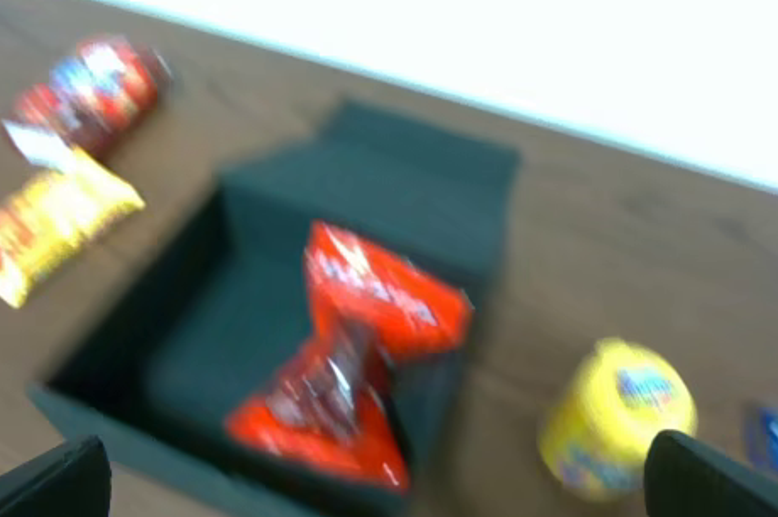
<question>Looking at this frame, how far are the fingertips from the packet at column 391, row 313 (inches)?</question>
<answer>9.6</answer>
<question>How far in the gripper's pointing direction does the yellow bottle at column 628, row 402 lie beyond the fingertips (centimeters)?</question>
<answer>15.6</answer>
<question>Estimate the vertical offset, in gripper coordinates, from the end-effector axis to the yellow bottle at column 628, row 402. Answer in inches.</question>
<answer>down: 4.1</answer>
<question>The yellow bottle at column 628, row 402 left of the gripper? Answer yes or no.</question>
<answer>no</answer>
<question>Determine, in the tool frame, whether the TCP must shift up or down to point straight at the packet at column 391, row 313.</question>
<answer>down</answer>
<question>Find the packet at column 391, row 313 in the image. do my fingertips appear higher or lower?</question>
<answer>lower</answer>
